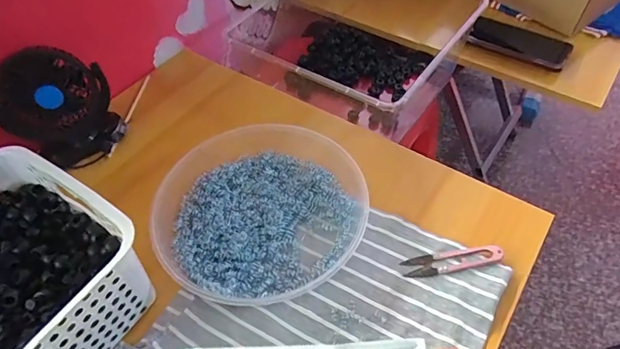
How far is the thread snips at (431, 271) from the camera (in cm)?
43.4
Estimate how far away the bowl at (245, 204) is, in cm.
46.5
